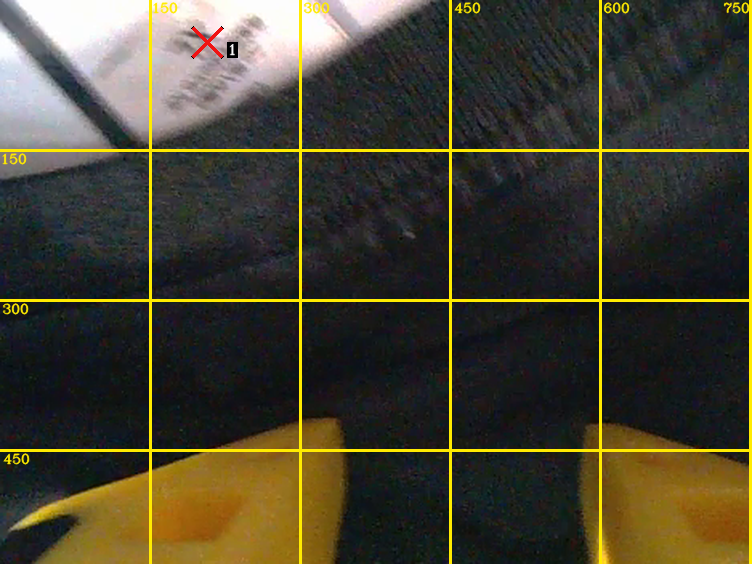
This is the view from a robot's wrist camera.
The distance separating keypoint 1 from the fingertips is 6.8 centimeters.
